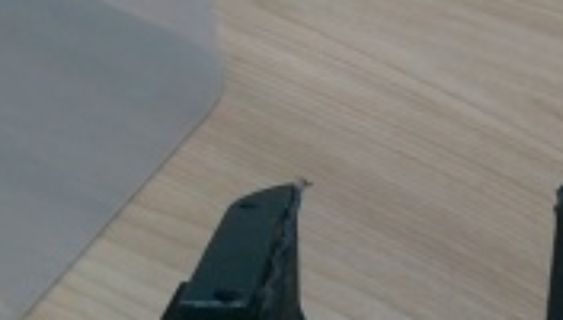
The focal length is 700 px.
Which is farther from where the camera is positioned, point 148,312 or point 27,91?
point 148,312

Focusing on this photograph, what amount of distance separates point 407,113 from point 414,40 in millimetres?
39

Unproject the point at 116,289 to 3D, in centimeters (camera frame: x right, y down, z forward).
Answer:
(-4.6, 3.7, 20.4)

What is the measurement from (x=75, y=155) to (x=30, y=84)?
0.096 feet

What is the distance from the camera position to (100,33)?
7.28 inches

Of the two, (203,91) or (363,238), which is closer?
(363,238)

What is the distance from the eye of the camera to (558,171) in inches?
8.72

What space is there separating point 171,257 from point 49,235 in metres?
0.034

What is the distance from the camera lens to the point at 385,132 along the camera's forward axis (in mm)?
237

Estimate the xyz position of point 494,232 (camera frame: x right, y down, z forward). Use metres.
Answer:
(0.066, 0.022, 0.208)

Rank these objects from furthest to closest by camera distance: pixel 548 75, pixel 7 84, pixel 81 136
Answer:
pixel 548 75, pixel 81 136, pixel 7 84

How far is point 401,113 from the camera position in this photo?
0.794 feet

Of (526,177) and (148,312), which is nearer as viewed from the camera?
(148,312)

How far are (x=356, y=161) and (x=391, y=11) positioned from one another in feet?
0.260

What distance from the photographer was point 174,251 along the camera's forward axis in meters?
0.211

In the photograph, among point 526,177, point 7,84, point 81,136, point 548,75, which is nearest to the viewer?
point 7,84

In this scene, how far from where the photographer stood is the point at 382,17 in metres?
0.275

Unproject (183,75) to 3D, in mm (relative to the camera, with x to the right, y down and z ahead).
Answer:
(-30, -26, 226)

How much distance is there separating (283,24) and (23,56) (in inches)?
5.08

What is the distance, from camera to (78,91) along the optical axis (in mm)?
186

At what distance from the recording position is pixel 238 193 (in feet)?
0.734

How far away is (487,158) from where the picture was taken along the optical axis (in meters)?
0.226

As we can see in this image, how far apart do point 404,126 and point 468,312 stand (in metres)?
0.072
